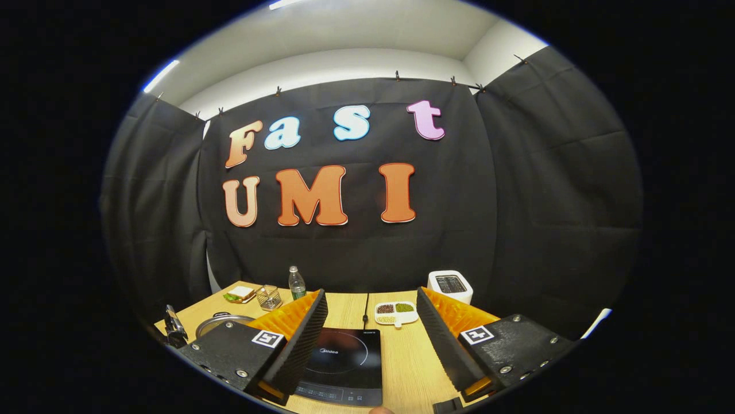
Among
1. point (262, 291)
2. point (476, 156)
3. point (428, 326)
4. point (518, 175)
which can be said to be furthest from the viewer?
point (476, 156)

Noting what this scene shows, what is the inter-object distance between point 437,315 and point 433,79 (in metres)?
1.376

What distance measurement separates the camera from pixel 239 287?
0.668 metres

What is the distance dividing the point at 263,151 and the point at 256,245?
572mm

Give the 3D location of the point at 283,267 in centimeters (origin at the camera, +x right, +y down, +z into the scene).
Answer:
(-44.0, 32.8, 84.2)

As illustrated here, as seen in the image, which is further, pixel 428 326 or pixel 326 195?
pixel 326 195

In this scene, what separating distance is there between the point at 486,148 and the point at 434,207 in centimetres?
50.2

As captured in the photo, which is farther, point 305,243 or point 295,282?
point 305,243

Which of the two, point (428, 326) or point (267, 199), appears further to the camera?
point (267, 199)

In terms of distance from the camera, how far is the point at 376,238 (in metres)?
0.824

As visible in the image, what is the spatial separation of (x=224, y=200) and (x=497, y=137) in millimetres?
1614

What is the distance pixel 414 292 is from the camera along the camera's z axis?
0.726 metres

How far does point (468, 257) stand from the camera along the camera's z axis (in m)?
0.804

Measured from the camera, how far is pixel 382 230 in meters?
0.823

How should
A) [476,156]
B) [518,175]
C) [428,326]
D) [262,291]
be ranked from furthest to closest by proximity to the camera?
[476,156] → [518,175] → [262,291] → [428,326]

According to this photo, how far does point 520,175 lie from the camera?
651mm

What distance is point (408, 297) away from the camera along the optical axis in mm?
689

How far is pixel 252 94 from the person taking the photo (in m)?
0.883

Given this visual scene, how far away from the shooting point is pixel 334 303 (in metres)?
0.685

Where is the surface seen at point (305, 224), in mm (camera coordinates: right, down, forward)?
(-294, 70, 832)

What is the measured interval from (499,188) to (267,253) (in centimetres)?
129.3

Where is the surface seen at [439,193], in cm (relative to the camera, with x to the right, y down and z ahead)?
(33.6, -9.5, 80.9)

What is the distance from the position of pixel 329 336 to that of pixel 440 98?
1337 millimetres
